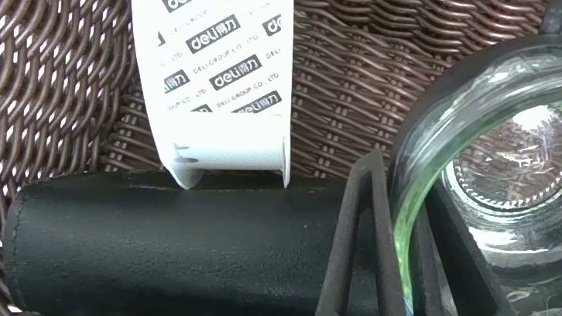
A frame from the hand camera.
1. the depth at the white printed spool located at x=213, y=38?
124 mm.
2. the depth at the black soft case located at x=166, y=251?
153 mm.
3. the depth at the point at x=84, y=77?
206 mm.
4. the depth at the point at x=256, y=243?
151 mm.
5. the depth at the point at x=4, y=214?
178 mm.
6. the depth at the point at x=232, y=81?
129 mm.
